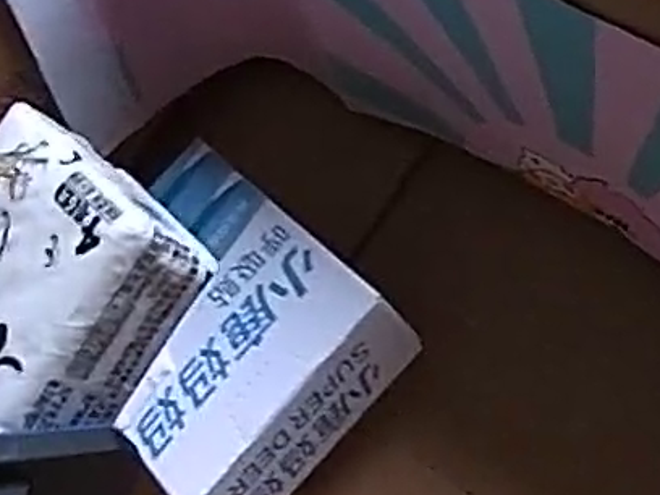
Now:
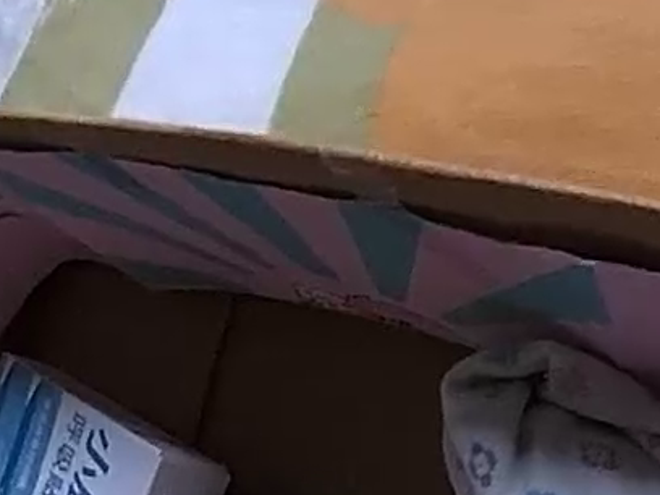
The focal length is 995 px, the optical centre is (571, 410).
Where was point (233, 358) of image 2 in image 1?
[412, 205]
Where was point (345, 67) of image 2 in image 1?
out of view
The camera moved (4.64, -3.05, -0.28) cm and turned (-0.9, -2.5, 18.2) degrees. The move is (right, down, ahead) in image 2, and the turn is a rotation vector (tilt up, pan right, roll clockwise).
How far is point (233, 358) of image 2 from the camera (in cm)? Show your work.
In image 1: (412, 205)
Lens distortion: too large to triangulate
Depth ≈ 26.5 cm
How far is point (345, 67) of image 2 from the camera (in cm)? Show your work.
In image 1: out of view, so can't triangulate
Depth ≈ 26.9 cm
